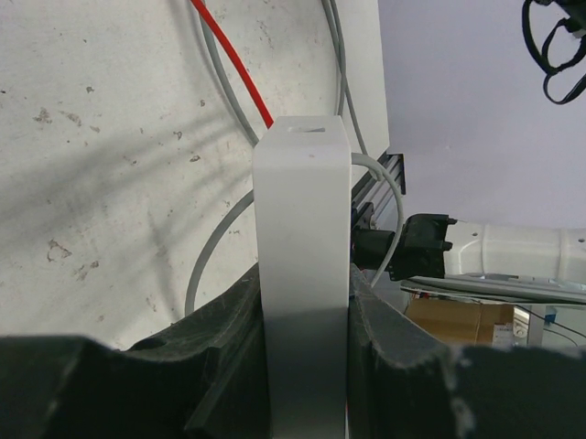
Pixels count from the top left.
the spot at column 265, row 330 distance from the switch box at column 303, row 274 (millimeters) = 19
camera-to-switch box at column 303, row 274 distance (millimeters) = 98
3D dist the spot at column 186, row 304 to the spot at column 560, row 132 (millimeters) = 690
